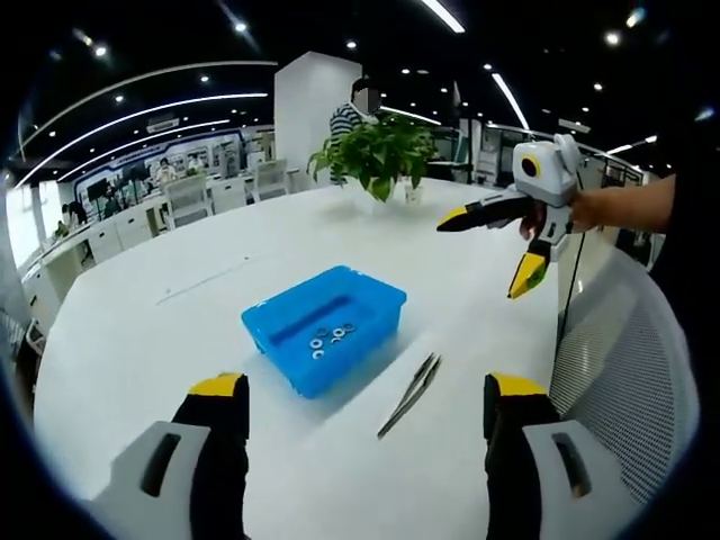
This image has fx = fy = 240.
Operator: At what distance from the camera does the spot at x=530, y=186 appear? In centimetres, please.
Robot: 21.5 centimetres
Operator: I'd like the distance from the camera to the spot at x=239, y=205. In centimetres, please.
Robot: 232.9 centimetres
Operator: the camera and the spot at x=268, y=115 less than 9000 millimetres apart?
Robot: yes
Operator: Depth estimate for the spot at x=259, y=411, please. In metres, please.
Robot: 0.193 metres
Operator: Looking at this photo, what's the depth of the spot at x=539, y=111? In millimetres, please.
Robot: 3386 millimetres
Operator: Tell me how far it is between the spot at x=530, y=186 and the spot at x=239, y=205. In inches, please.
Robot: 107.5 inches
